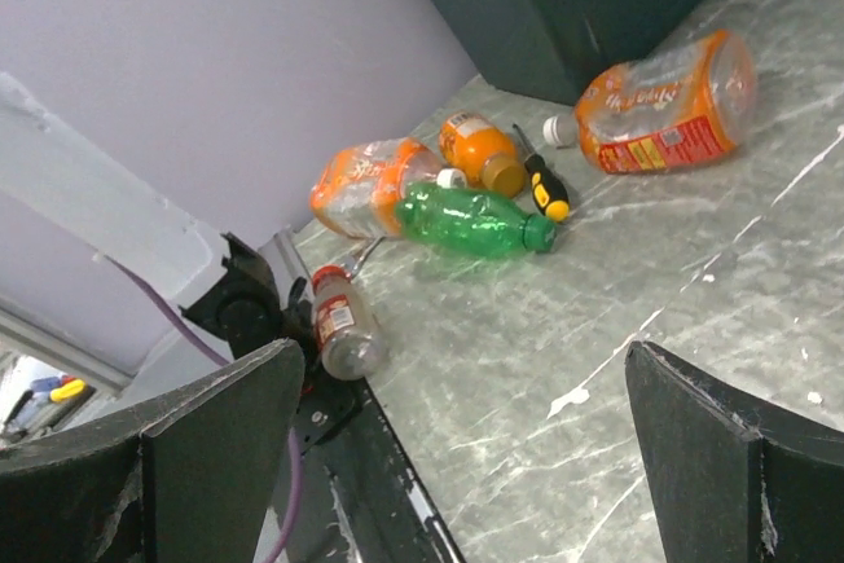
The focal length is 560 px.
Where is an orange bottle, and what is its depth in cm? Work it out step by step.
Pixel: (478, 148)
Edges: (465, 174), (503, 133)
Span in the image = √((503 − 465)² + (174 − 133)²) = 56 px
Real span ≈ 5.7 cm
Distance = focal length × real span / span in the image = 560 × 5.7 / 56 = 57.0 cm
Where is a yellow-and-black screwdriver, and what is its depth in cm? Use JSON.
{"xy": [546, 184], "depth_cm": 51.8}
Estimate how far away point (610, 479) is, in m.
0.349
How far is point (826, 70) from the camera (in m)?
0.469
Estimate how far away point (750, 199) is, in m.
0.427
